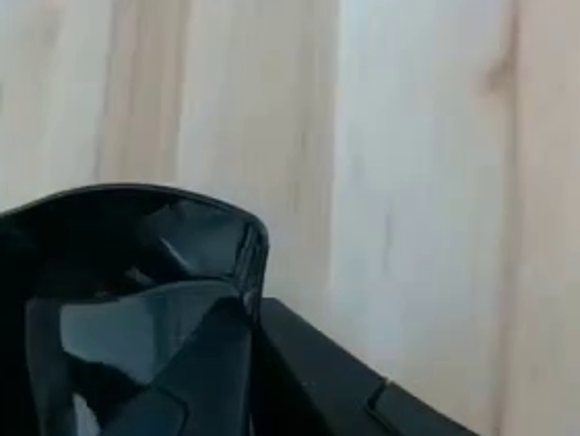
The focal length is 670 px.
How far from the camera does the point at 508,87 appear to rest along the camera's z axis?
176 millimetres

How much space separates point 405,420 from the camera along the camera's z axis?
2.68 inches

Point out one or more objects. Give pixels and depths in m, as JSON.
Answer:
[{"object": "glossy black dish", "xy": [48, 317], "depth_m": 0.126}]

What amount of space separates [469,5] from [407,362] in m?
0.094

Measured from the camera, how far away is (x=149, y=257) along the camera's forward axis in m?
0.124

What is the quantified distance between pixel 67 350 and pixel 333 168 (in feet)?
0.281

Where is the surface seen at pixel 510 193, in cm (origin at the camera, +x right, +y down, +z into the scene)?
(5.2, -0.6, 17.0)

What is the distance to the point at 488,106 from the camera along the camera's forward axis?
17.6cm

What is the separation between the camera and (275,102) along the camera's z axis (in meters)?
0.186

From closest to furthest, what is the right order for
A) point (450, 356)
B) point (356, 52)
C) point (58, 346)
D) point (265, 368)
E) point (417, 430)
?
1. point (417, 430)
2. point (265, 368)
3. point (58, 346)
4. point (450, 356)
5. point (356, 52)

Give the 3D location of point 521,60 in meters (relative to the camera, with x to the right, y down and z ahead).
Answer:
(0.057, -0.039, 0.177)

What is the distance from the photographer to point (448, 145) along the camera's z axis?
0.175m

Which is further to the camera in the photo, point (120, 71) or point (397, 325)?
point (120, 71)

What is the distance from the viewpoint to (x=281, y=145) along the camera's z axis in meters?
0.183

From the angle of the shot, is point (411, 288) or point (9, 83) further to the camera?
point (9, 83)

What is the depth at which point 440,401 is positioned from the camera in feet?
0.530

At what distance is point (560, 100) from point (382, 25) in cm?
4.8

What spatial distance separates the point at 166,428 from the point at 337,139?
12.6 centimetres
